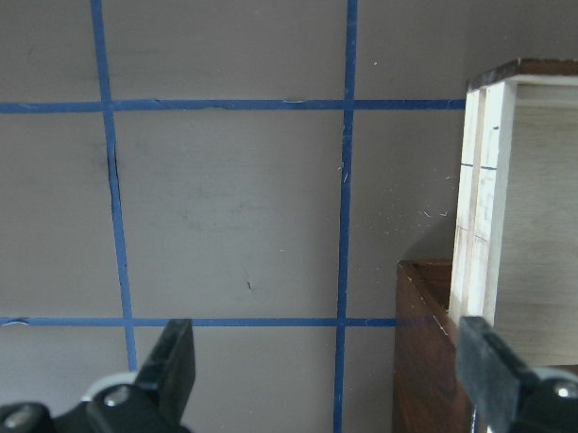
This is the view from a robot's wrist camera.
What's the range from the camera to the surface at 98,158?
about 18 inches
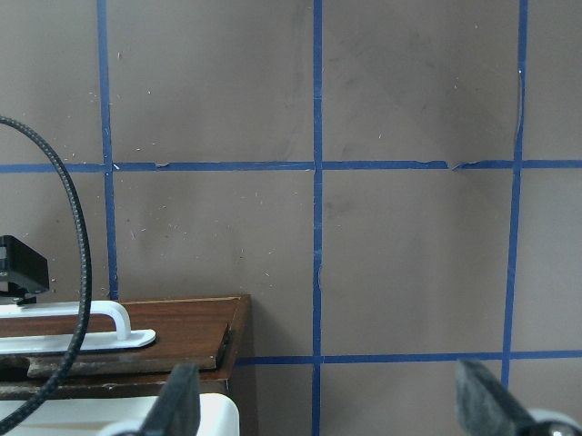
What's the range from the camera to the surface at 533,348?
about 21 inches
